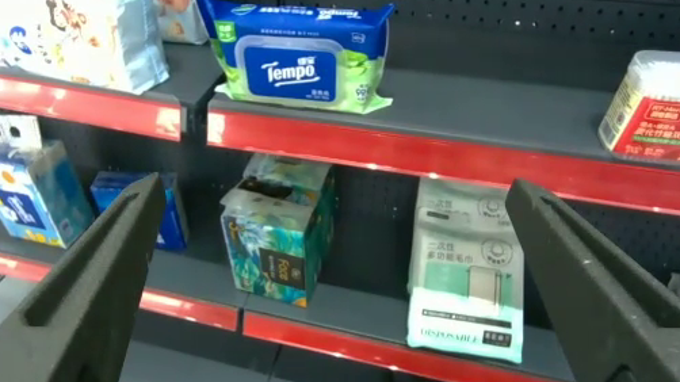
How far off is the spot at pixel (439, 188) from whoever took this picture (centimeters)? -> Somewhere near 80.6 cm.
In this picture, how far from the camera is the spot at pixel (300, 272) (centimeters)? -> The depth is 67.4 cm.
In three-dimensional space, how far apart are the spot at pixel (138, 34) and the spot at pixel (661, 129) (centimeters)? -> roughly 50.7 cm
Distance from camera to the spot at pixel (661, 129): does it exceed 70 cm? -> no
